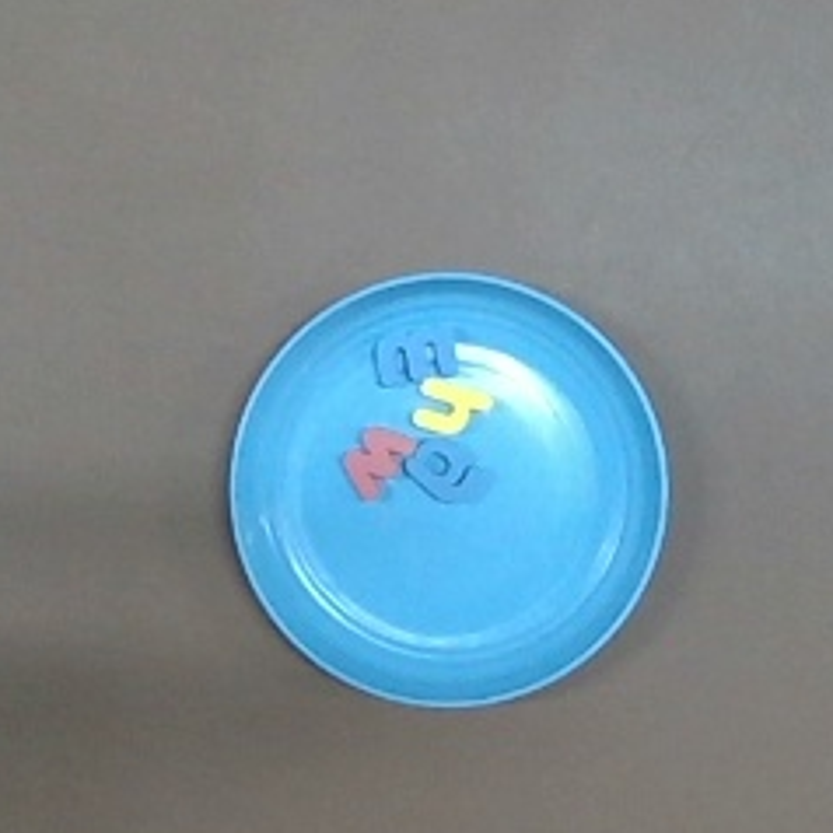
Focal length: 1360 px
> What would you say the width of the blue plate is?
7.7 inches.
